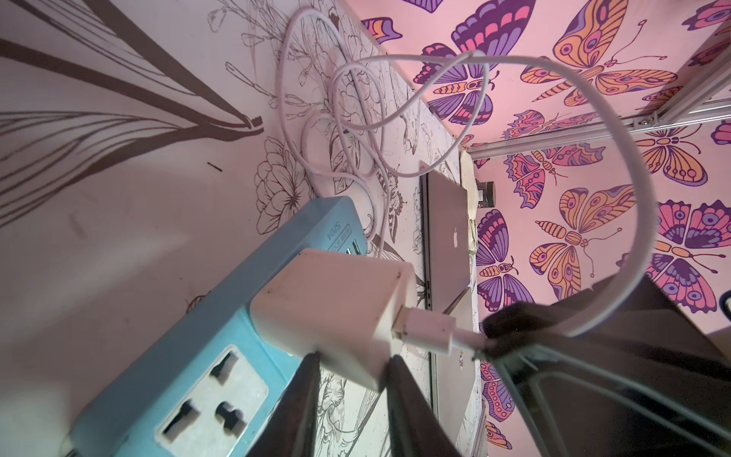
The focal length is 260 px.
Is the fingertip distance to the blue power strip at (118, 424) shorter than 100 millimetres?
yes
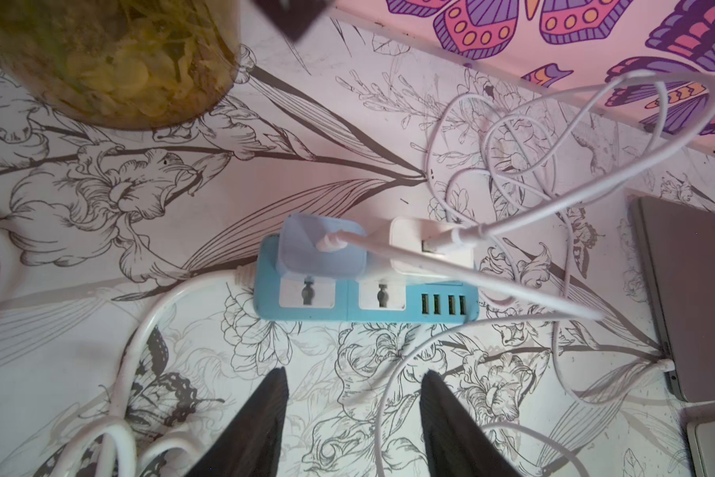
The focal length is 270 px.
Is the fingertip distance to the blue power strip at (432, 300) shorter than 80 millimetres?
no
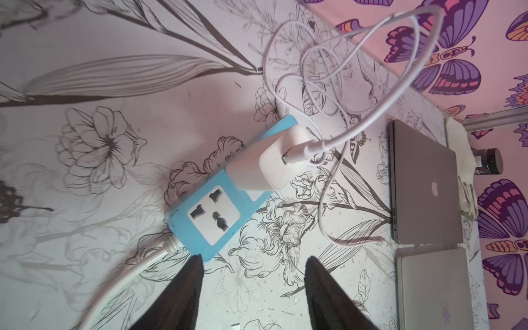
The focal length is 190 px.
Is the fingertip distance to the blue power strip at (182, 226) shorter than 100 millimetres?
yes
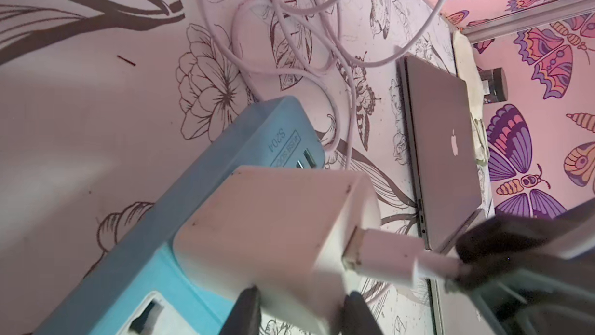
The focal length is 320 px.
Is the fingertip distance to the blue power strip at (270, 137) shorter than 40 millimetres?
no
